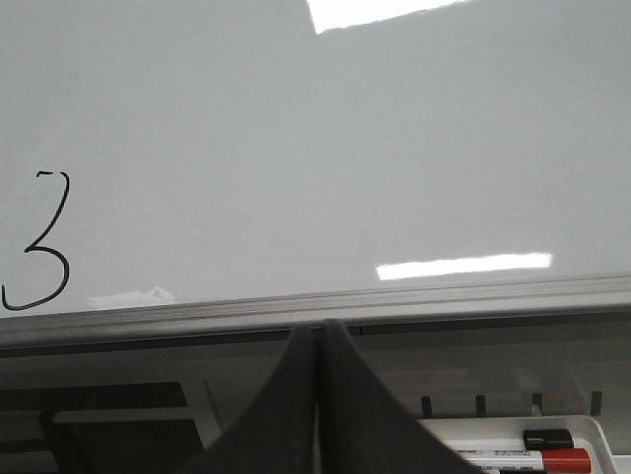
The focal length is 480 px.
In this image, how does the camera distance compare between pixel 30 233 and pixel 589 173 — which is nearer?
pixel 589 173

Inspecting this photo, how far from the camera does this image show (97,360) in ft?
1.159

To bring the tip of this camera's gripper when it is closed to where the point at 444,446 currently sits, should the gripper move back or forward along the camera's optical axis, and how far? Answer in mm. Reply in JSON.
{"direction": "back", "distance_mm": 51}

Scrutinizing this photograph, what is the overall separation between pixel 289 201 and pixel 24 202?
20.3 centimetres

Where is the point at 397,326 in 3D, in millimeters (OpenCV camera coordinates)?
(47, 60, 291)

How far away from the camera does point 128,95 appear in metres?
0.351

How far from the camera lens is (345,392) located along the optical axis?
8.2 cm

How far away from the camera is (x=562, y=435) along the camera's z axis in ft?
1.152

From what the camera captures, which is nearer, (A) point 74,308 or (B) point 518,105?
(B) point 518,105

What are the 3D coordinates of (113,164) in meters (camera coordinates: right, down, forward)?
(-0.146, -0.044, 0.346)

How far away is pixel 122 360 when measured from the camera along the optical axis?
1.158 ft

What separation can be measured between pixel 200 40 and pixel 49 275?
19.7 cm

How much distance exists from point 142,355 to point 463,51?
0.295 m

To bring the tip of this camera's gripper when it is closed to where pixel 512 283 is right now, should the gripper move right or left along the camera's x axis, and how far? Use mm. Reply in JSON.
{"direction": "right", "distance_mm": 110}

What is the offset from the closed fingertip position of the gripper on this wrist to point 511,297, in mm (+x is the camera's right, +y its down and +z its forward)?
(108, 8, 158)

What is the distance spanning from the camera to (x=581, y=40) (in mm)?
287

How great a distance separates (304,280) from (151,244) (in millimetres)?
111

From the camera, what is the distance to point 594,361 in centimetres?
32.5

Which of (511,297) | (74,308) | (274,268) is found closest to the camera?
(511,297)

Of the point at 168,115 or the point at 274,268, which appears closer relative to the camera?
the point at 274,268

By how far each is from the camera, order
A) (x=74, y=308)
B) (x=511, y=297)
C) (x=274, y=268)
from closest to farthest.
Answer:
(x=511, y=297) < (x=274, y=268) < (x=74, y=308)

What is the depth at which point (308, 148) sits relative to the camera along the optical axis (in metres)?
0.316

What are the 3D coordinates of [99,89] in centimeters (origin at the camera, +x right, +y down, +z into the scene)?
(-16.1, -10.0, 35.7)

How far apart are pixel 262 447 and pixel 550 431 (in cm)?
35.9

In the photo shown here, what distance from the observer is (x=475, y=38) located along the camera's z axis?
0.301 meters

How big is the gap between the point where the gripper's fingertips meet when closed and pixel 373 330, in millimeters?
185
